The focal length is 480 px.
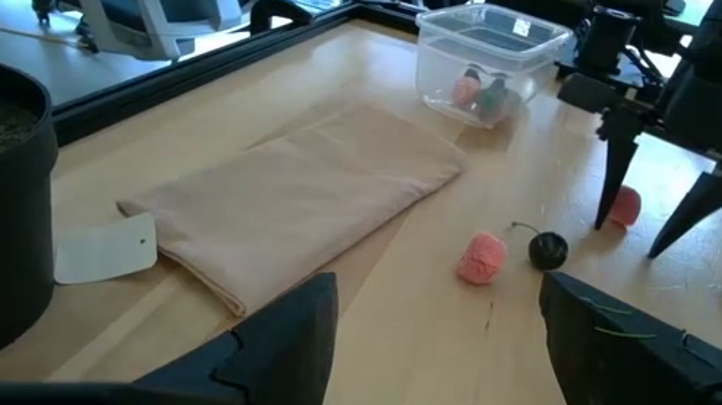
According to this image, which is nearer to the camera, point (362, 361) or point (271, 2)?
point (362, 361)

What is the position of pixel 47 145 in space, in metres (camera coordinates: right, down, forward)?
(-0.124, -0.023, 0.196)

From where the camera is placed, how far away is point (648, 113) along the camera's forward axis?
1.047 feet

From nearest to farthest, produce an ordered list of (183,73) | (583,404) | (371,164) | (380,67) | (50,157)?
(583,404) < (50,157) < (371,164) < (183,73) < (380,67)

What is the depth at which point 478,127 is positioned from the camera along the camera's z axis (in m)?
0.481

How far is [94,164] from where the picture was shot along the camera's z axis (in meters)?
0.334

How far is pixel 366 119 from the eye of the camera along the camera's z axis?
41.7 centimetres

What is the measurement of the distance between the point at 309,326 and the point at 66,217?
0.849ft

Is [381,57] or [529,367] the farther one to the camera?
[381,57]

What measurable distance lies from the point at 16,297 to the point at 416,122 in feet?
1.145

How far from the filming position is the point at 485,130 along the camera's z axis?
477 millimetres

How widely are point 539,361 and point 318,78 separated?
382mm

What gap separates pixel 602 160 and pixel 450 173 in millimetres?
192

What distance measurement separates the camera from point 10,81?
21.9 centimetres

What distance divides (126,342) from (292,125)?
24.5cm

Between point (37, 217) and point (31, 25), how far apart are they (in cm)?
313.7

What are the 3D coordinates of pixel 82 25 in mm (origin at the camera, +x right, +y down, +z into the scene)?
(-1559, -996, 2784)

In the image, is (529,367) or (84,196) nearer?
(529,367)

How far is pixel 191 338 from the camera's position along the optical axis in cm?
22.8

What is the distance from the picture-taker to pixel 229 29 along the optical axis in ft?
5.426

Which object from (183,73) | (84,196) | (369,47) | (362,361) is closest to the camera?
(362,361)

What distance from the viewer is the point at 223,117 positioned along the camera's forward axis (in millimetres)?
417

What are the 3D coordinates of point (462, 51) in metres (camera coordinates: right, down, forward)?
(0.097, -0.144, 0.451)
